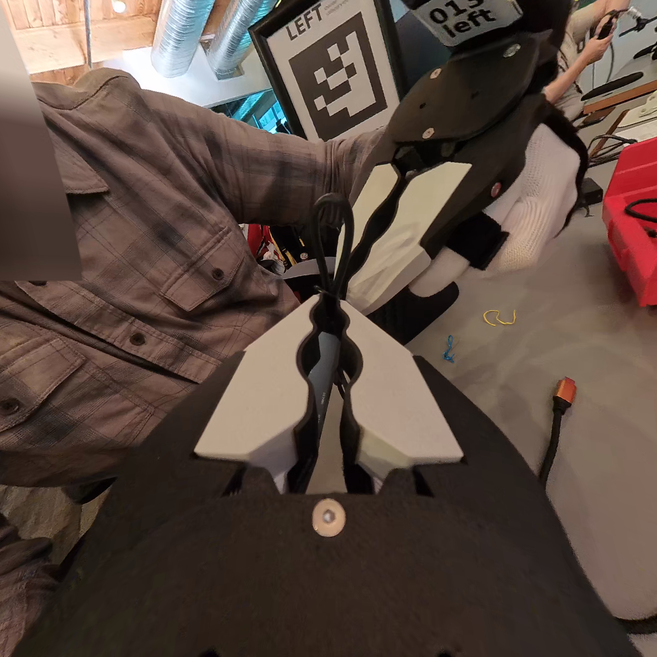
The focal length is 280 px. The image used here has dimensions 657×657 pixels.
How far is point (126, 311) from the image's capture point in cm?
26.6

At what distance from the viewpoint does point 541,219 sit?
137mm

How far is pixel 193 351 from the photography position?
0.295m

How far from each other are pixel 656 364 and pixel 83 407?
467mm

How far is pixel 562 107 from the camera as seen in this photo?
151.6 cm

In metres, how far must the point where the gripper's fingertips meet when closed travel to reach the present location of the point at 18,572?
0.307

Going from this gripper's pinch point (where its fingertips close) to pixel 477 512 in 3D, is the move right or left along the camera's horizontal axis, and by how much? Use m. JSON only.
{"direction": "right", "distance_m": 0.029}

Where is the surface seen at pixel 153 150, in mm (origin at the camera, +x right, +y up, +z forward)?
(-189, 192, 298)

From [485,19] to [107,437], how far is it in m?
0.380

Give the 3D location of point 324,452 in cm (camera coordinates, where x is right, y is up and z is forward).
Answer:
(-0.4, -12.2, 27.2)

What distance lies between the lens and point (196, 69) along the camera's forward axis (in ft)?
13.096

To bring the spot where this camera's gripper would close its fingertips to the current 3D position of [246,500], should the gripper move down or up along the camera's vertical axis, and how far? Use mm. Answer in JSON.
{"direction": "down", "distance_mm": 47}

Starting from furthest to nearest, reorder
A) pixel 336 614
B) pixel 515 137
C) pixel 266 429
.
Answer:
pixel 515 137, pixel 266 429, pixel 336 614

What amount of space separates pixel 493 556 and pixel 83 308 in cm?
32.0

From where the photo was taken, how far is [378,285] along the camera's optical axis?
140mm

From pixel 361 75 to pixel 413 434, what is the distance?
0.704 metres

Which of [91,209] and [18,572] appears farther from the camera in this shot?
[91,209]

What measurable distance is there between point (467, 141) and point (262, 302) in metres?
0.316

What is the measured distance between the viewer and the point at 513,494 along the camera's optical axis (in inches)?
2.25

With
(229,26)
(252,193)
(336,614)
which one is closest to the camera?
(336,614)

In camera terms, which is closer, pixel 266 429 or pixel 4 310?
pixel 266 429

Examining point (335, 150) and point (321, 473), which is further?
point (335, 150)

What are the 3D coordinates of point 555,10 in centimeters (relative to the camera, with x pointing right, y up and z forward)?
(9.9, 13.9, 12.0)

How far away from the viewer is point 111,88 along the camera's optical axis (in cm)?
28.0

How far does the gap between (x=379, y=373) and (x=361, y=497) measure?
0.130 ft

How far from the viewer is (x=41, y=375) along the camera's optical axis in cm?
22.2

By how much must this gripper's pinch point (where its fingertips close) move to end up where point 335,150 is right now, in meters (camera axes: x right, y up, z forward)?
(0.010, 0.228, 0.224)
